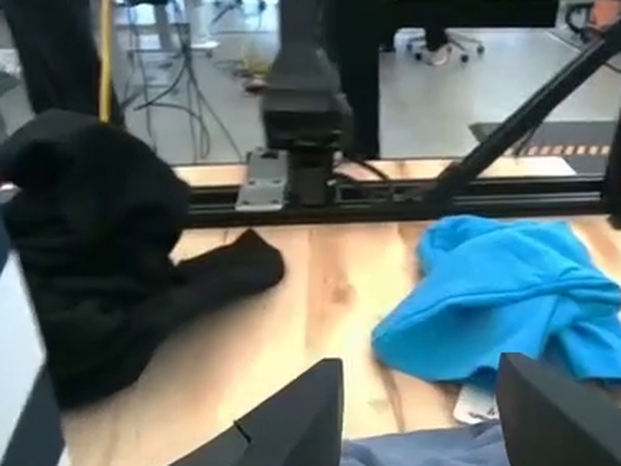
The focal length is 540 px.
- If air were blown at the black garment at (96, 246) from the outside inward toward the photo's middle, which way would the black garment at (96, 246) be pushed, right or left?
- Right.
- If this photo were printed across a two-page spread, which page would the bright blue garment at (508, 297) be on, right or left?
- Right.
- Suppose a fan blew on the bright blue garment at (508, 297) from the side that faces away from the centre of the picture. Which way would it get pushed, right or left?
- Left.
